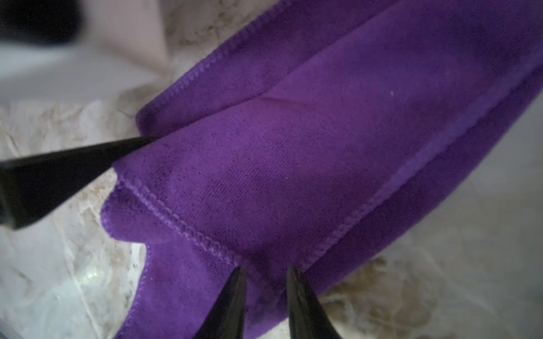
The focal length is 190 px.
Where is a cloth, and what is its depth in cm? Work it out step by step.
Pixel: (293, 147)
Opposite edges: (229, 38), (386, 246)
Size in the image = sqrt((386 - 229)^2 + (246 - 38)^2) = 261 px
Actual size ≈ 13.6 cm
Distance = focal length * actual size / size in the image = 190 * 13.6 / 261 = 9.9 cm
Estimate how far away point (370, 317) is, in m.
0.10
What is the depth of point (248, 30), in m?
0.11
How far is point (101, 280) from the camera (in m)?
0.16
